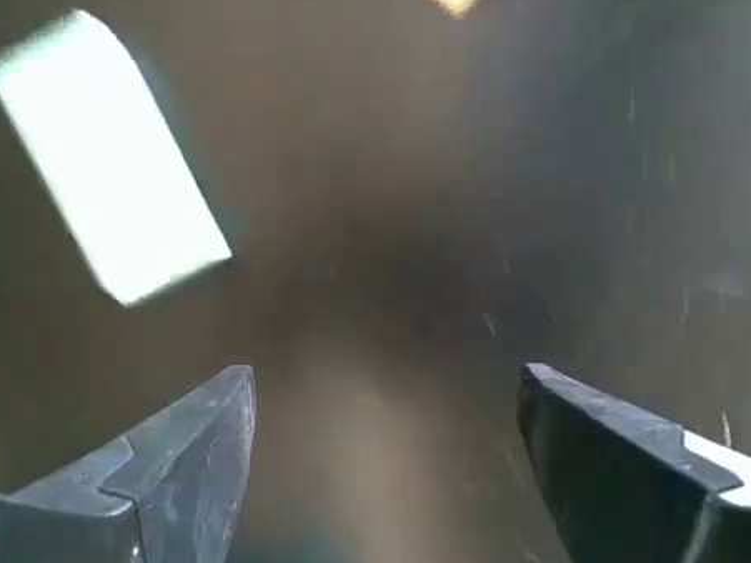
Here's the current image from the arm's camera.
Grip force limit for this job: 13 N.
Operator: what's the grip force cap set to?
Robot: 13 N
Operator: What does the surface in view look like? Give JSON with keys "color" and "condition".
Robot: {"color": "dark brown-grey", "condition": "scuffed, with light scratches"}
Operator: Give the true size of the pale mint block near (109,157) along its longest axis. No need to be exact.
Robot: About 3 inches.
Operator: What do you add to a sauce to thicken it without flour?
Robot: A cornstarch slurry
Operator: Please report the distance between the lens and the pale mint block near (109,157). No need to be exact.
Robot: Close to 6 inches.
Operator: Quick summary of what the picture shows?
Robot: Two dark gripper jaws are open over a dark, scratched surface, with a bright whitish block-like object at upper left and a bit of something yellowish at the top edge.
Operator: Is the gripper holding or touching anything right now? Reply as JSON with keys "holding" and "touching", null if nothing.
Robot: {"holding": null, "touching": null}
